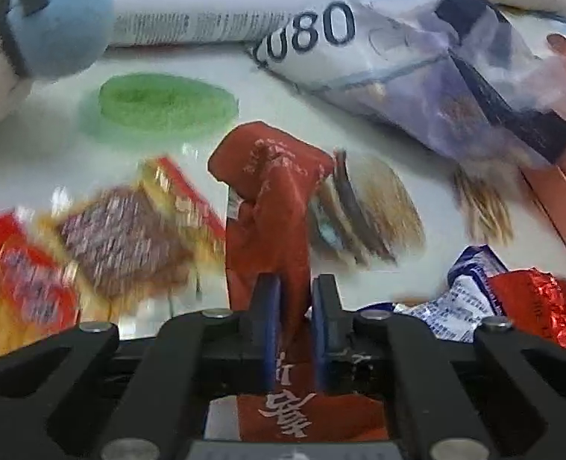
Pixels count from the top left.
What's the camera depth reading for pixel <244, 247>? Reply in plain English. It's about 157 mm away.
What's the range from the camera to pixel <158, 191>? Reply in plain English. Approximately 296 mm.
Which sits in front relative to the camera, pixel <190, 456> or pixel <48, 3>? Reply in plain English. It looks like pixel <190, 456> is nearer.
